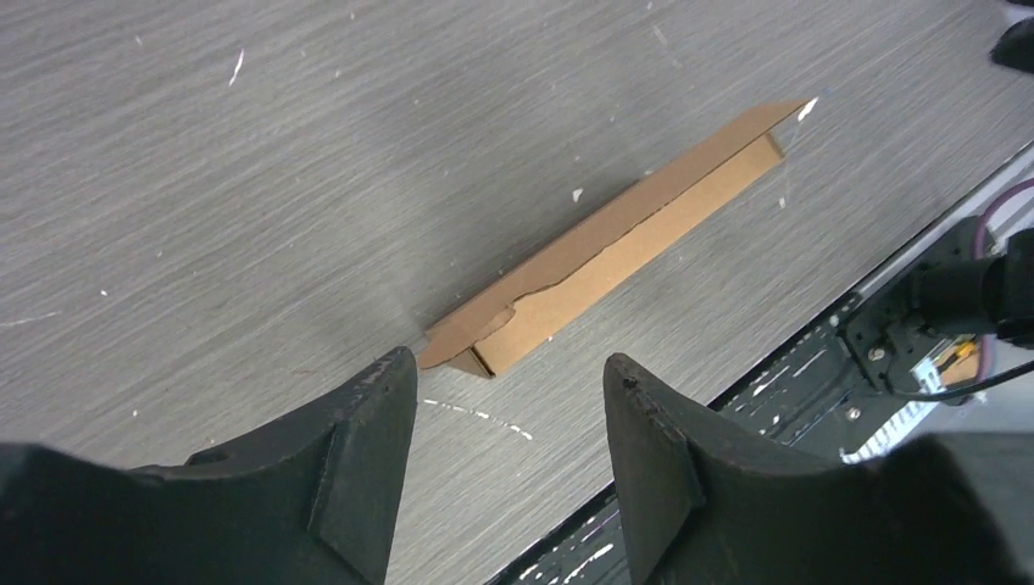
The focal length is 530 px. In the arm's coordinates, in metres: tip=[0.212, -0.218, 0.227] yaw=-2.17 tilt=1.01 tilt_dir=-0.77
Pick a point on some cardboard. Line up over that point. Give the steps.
Cardboard: pixel (507, 319)
Going straight down, the gripper lands at: (456, 358)
Offset right in the picture ≈ 0.020 m
Offset up in the picture ≈ 0.017 m
Picture right, in the arm's axes = (cos(yaw), sin(yaw)) = (cos(-2.17), sin(-2.17)) = (-0.564, -0.826)
Picture up, in the arm's axes = (-sin(yaw), cos(yaw)) = (0.826, -0.564)
Move = offset right × picture right + offset up × picture up = 0.020 × (-0.564, -0.826) + 0.017 × (0.826, -0.564) = (0.003, -0.026) m
Target = tip + move = (0.212, -0.218) + (0.003, -0.026) = (0.215, -0.244) m
Distance to move = √(0.003² + (-0.026)²) = 0.026 m
Lined up already (within 0.02 m)? 0.026 ≥ 0.02, so no
